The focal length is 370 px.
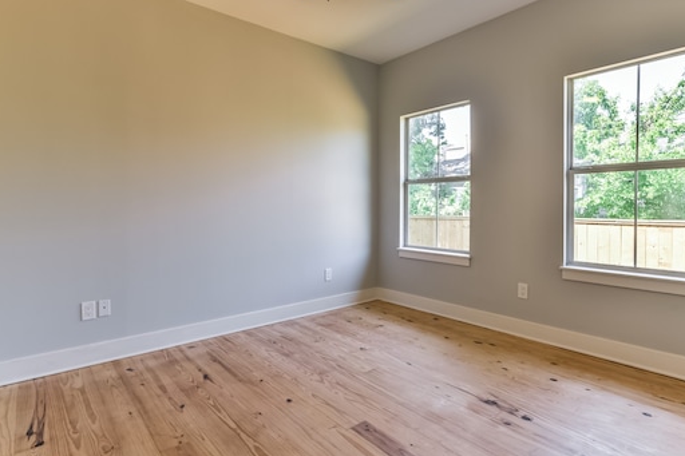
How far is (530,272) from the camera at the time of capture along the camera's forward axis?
10.1 ft

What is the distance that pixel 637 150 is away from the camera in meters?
2.56

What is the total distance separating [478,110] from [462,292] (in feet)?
5.62

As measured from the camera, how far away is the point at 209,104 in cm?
301

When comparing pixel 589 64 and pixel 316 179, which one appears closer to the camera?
pixel 589 64

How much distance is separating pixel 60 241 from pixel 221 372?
4.59ft

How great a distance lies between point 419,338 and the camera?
309 cm

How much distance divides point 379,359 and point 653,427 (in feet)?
4.95

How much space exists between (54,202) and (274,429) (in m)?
2.05

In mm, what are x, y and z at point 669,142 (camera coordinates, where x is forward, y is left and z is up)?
(2422, -2152, 572)

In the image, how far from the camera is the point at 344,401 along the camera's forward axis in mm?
2117

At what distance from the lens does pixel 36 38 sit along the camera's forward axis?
2.28 m

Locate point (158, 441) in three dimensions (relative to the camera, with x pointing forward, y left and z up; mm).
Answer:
(1759, 870, -1004)

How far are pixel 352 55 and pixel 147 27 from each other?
2114 millimetres

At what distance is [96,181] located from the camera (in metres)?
2.54

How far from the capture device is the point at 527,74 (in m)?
3.00

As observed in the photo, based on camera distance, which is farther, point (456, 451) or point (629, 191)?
point (629, 191)

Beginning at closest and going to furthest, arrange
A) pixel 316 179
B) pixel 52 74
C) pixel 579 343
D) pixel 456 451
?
pixel 456 451 < pixel 52 74 < pixel 579 343 < pixel 316 179

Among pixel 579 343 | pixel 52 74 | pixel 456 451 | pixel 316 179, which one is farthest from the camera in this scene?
pixel 316 179

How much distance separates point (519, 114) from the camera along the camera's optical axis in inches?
121

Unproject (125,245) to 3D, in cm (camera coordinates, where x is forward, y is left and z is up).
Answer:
(268, 161, -12)

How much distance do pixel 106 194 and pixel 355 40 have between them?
8.78 ft

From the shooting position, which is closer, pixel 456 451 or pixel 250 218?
pixel 456 451
